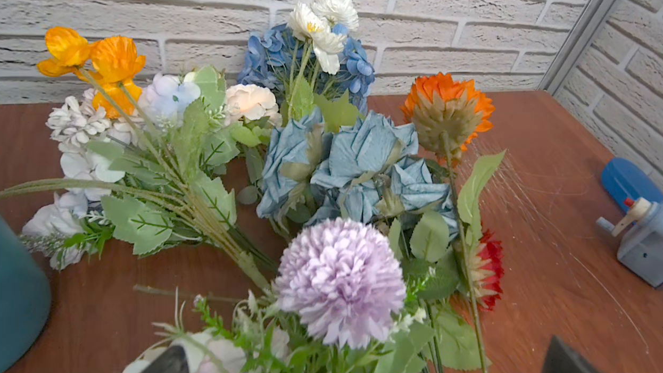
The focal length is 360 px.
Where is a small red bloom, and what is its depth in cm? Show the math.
Position in the image: (485, 263)
Edge pixels: (484, 230), (488, 310)
Apparent span = √((488 − 484)² + (310 − 230)²) = 80 px
True span ≈ 7.8 cm
Distance = focal length × true span ÷ apparent span = 360 × 7.8 ÷ 80 = 35.1 cm
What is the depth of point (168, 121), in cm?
31.0
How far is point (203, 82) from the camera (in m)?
0.34
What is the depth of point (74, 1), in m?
0.38
